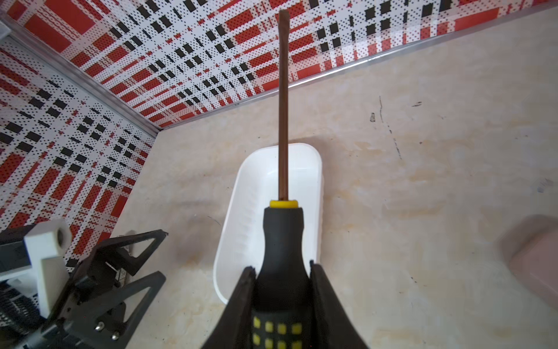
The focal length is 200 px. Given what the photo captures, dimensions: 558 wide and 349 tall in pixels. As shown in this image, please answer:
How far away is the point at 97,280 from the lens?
0.242 m

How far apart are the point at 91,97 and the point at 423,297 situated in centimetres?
94.3

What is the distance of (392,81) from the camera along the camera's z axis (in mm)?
403

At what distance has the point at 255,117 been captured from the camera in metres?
0.569

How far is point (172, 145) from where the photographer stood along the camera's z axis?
2.357ft

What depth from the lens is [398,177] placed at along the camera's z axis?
0.311 meters

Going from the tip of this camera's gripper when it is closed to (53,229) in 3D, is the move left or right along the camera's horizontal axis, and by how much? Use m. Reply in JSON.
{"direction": "left", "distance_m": 0.239}

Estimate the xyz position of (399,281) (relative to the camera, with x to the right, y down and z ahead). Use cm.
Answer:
(15.4, 13.4, 25.4)

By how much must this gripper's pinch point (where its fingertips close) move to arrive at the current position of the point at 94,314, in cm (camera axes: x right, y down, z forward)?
(-18.3, 8.2, 9.8)

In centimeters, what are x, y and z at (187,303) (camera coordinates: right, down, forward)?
(-18.6, 24.9, 39.0)

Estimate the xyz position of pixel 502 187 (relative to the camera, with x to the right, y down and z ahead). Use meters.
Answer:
(0.283, 0.020, 0.249)

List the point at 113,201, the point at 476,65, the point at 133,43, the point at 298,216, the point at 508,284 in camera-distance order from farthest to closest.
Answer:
the point at 113,201, the point at 133,43, the point at 476,65, the point at 508,284, the point at 298,216

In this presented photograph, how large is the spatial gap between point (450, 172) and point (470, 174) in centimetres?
2.2

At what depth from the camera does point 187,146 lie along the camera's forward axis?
2.219ft

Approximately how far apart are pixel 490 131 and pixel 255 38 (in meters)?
0.480

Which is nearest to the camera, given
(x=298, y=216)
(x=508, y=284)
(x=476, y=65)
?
(x=298, y=216)

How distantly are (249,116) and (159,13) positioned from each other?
0.966 feet

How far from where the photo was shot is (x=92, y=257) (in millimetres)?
255

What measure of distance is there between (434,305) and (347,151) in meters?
0.239

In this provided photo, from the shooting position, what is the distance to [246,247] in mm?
362

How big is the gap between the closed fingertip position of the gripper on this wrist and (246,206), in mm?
292

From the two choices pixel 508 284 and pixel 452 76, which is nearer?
pixel 508 284

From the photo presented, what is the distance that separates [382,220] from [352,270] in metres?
0.082

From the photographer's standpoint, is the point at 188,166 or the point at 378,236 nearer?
the point at 378,236

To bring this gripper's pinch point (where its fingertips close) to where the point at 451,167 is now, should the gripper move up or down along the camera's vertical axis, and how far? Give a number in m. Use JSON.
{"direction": "up", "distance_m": 0.055}

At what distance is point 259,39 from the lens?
47.5cm
